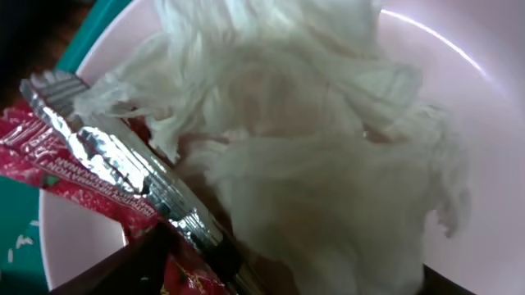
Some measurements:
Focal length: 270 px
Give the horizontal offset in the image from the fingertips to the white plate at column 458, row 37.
The lateral offset of the white plate at column 458, row 37 from the gripper fingertips is 2.4 inches to the right.
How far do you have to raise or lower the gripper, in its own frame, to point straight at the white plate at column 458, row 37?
For the arm to point straight at the white plate at column 458, row 37, its up/down shift in the gripper frame is 2.7 inches up.
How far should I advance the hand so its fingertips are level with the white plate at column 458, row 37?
Only counting the approach direction, the white plate at column 458, row 37 is forward of the fingertip plane by 0.6 inches.
